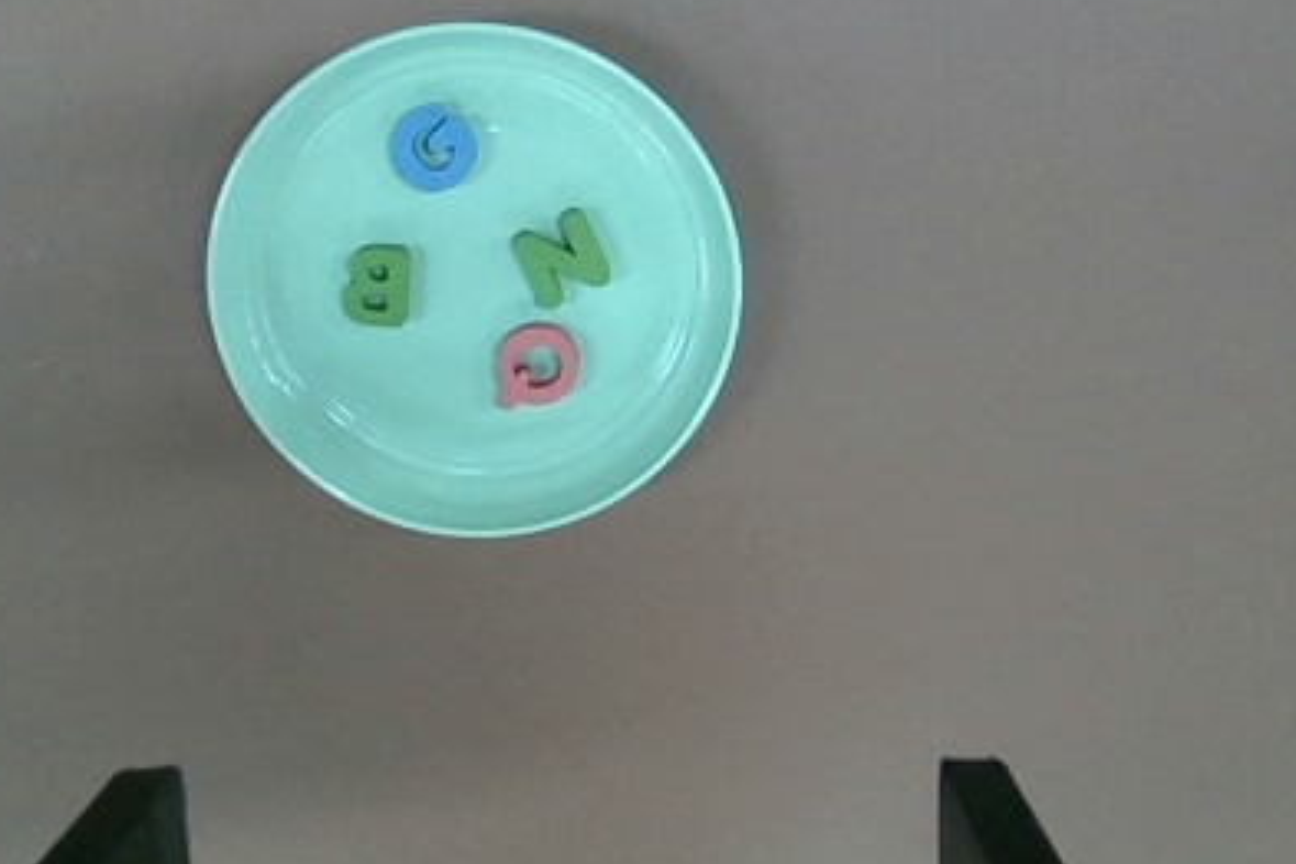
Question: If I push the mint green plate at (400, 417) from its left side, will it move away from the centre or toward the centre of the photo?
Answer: Toward the centre

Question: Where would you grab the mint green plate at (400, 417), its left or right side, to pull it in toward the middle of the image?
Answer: Right

